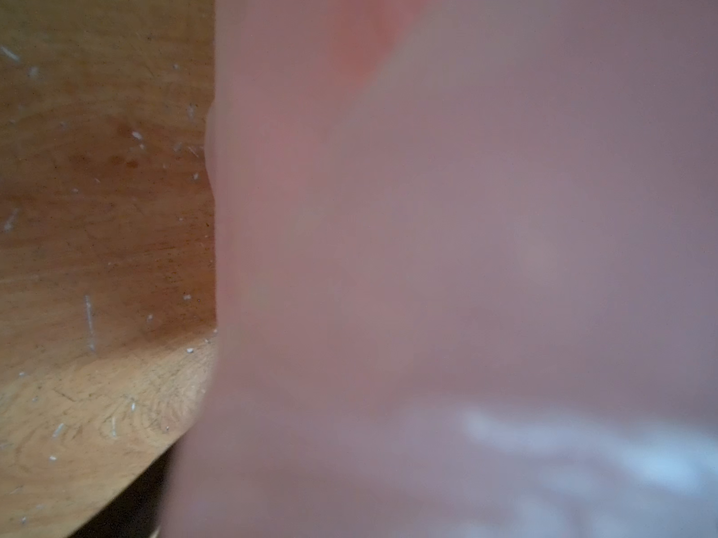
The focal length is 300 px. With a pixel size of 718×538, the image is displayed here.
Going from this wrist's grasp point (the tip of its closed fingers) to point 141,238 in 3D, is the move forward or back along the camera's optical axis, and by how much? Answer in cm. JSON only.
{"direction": "forward", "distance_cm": 2.3}

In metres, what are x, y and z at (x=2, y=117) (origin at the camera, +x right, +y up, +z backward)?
(-0.125, 0.049, -0.099)

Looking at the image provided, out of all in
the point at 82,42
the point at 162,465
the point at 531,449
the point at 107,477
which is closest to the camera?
the point at 162,465

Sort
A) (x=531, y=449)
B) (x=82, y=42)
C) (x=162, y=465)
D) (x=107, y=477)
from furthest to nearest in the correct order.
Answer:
(x=531, y=449) → (x=107, y=477) → (x=82, y=42) → (x=162, y=465)

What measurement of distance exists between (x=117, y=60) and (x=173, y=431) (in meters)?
0.144

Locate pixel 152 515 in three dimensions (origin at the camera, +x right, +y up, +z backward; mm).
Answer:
(-45, -50, -66)

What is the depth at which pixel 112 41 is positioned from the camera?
0.341 ft

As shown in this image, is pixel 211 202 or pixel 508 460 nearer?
pixel 508 460

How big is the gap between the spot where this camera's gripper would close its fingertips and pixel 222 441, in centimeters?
6.3

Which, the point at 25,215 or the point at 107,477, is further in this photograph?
the point at 107,477

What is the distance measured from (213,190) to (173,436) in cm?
10.6

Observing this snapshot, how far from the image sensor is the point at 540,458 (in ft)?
0.668

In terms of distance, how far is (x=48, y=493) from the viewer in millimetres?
126

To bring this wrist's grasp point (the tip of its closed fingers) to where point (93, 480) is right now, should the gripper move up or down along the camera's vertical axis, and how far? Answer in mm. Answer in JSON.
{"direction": "down", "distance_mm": 39}

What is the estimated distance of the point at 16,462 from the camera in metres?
0.120

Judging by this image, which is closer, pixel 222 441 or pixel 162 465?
pixel 162 465

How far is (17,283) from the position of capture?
0.109m

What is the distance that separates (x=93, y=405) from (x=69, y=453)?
0.072 ft

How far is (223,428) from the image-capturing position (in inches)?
5.10

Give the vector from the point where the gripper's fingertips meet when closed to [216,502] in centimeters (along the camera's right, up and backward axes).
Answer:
(-4.3, -2.5, -0.6)

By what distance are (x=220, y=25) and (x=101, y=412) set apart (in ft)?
0.513

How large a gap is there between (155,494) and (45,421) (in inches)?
3.96

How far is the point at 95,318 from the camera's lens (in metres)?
0.119

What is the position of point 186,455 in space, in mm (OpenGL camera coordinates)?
(-44, -45, -77)

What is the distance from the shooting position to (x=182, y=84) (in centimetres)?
11.3

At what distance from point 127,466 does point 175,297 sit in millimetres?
76

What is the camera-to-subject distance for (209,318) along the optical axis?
13.2 centimetres
